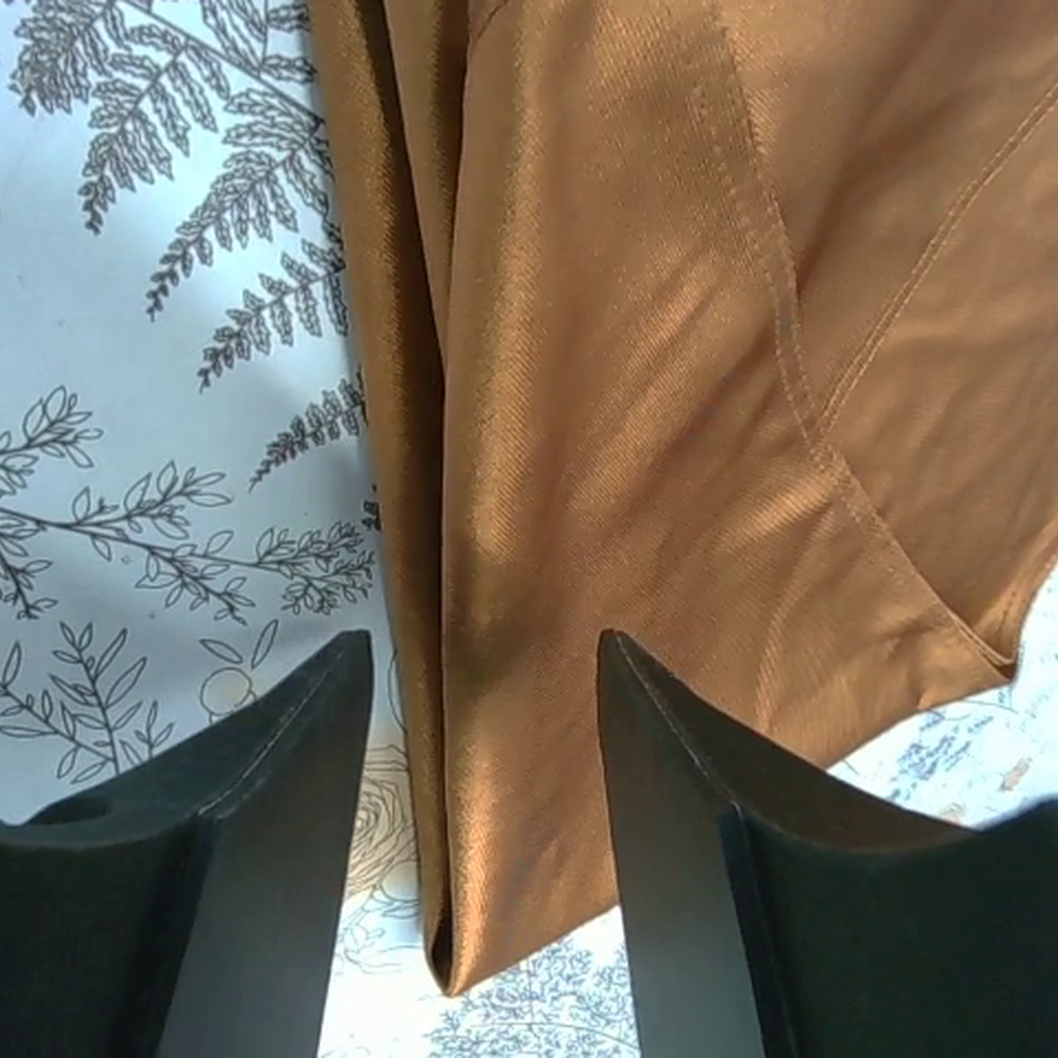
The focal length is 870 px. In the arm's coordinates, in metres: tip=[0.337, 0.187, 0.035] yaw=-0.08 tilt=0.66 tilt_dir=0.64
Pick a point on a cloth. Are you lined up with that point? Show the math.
Cloth: pixel (776, 320)
Spot straight below the gripper: (482, 649)
Error right in the picture ~ 0.061 m
Error up in the picture ~ 0.050 m
Picture right, in the arm's axes = (cos(yaw), sin(yaw)) = (cos(-0.08), sin(-0.08)) = (0.997, -0.080)
Picture up, in the arm's axes = (-sin(yaw), cos(yaw)) = (0.080, 0.997)
Move = error right * picture right + error up * picture up = 0.061 * (0.997, -0.080) + 0.050 * (0.080, 0.997) = (0.065, 0.045) m
New position = tip + move = (0.337, 0.187) + (0.065, 0.045) = (0.402, 0.232) m
Distance to move = sqrt(0.065**2 + 0.045**2) = 0.079 m
Lined up (within 0.02 m)? 0.079 >= 0.02, so no
